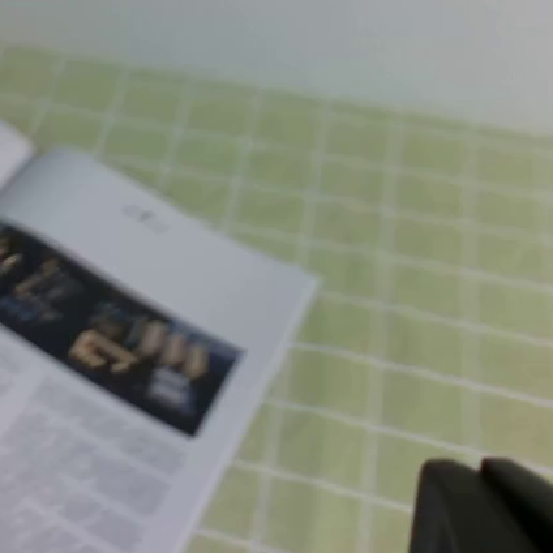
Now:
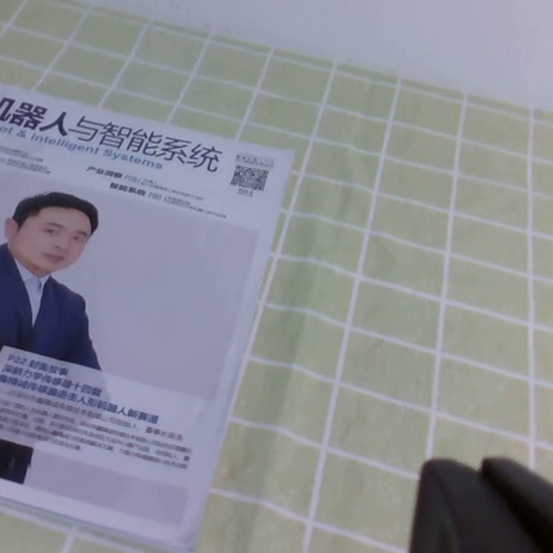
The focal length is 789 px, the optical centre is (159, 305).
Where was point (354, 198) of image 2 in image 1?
[359, 268]
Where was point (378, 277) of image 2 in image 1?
[392, 364]
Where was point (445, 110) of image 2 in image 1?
[451, 145]
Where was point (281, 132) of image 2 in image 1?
[276, 193]
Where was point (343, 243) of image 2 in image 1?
[352, 325]
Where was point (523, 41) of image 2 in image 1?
[532, 67]
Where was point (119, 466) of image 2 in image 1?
out of view
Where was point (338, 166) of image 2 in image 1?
[340, 229]
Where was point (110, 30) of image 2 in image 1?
[86, 87]
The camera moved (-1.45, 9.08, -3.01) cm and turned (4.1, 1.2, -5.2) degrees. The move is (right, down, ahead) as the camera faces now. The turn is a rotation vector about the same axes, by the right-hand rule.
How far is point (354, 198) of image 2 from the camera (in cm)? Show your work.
Same point in image 1: (359, 268)
Lens distortion: small
With the camera's turn undone = (359, 268) rotated by (-4.1, -1.2, 5.2) degrees = (341, 342)
Parallax in y = 342 - 198 = 144 px
Pixels from centre = 342 - 305 = 37 px
Depth = (focal length * move down - pixels from centre * move ahead) / parallax = (789 * 9.08 - 37 * (-3.01)) / 144 = (7164.12 - (-111.37)) / 144 = 7275.49 / 144 = 50.5 cm
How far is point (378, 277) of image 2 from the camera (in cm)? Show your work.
Same point in image 1: (392, 364)
Lens distortion: small
With the camera's turn undone = (392, 364) rotated by (-4.1, -1.2, 5.2) degrees = (367, 441)
Parallax in y = 441 - 277 = 164 px
Pixels from centre = 441 - 305 = 136 px
Depth = (focal length * move down - pixels from centre * move ahead) / parallax = (789 * 9.08 - 136 * (-3.01)) / 164 = (7164.12 - (-409.36)) / 164 = 7573.48 / 164 = 46.2 cm
